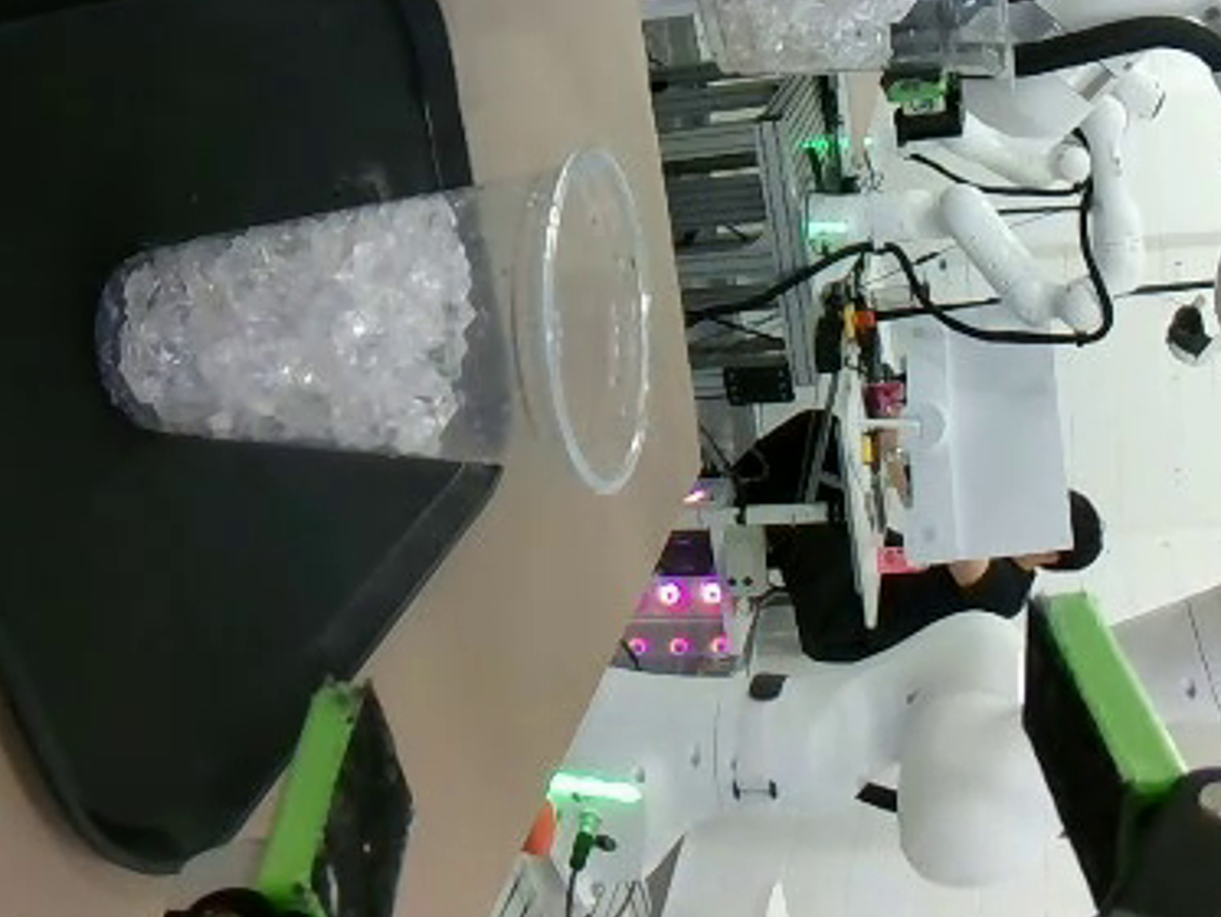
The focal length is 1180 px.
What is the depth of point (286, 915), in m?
0.098
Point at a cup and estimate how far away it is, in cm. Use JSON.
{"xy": [466, 319], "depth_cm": 28.3}
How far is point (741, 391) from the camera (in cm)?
267.7
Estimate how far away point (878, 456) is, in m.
2.816
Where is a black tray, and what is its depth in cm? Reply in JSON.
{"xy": [67, 119], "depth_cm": 31.0}
